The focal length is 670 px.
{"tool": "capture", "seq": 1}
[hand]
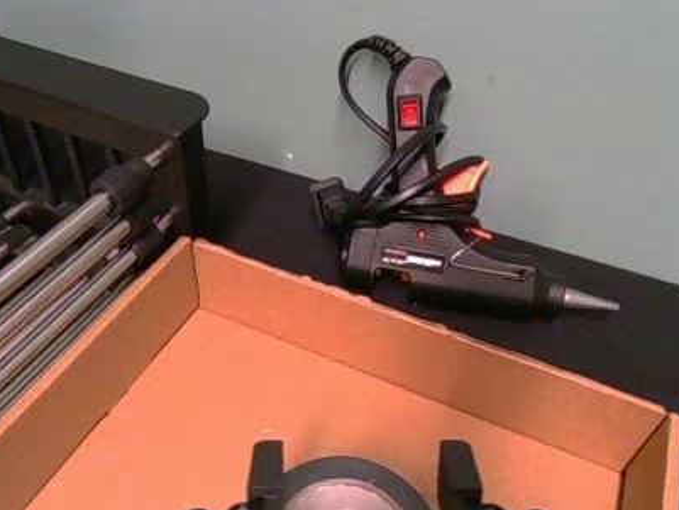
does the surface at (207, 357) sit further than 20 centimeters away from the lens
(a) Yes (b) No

a

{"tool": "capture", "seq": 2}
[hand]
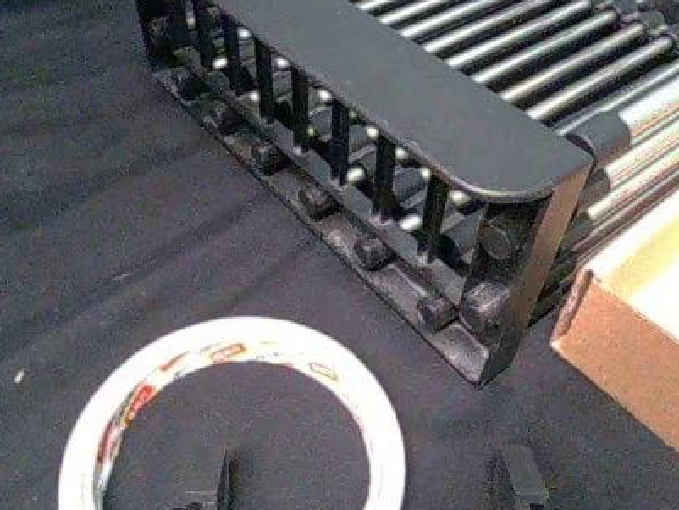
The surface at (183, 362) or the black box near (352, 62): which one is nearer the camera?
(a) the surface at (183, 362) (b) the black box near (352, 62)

b

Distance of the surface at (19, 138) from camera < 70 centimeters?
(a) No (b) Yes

b

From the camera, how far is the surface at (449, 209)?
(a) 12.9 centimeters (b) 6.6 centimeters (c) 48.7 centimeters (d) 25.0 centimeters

d

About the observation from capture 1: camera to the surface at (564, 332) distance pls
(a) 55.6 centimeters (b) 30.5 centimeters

b

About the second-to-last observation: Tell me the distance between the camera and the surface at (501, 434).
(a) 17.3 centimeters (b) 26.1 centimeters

b

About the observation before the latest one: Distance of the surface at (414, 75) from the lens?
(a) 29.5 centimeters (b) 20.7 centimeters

a

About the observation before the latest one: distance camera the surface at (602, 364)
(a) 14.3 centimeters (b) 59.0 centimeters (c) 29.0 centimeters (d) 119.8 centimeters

c

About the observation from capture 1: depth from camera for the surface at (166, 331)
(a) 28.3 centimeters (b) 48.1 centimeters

a

